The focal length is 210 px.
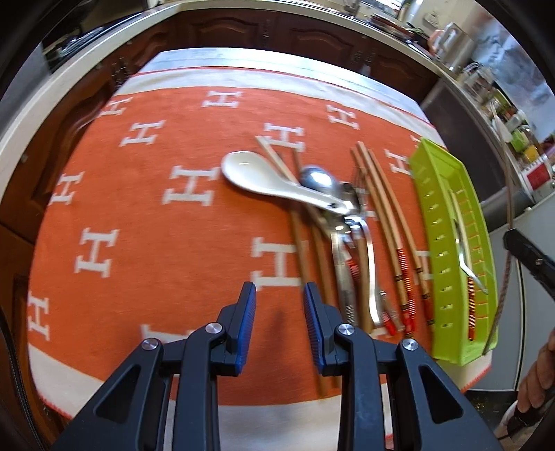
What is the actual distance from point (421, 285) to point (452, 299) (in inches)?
1.67

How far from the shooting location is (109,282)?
0.457 ft

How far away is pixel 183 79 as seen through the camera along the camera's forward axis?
25.2 centimetres

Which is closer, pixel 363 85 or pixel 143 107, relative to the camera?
pixel 143 107

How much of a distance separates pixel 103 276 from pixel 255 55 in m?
0.460

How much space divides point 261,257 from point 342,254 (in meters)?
0.068

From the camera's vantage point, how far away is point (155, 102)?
0.222 metres

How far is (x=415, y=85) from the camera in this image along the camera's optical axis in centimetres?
64.0

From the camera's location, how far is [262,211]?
19.0 centimetres

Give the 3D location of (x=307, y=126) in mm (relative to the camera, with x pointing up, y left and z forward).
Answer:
(140, -40, 246)

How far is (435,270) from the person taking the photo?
19.8 centimetres

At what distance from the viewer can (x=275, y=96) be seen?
0.261 metres

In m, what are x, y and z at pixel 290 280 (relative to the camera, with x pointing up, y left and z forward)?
(-0.037, -0.012, 0.172)

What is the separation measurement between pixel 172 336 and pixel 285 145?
219 millimetres

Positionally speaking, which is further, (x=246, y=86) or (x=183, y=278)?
(x=246, y=86)

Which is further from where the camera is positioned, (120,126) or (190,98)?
(190,98)

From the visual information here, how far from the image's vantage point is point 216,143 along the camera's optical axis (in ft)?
0.688
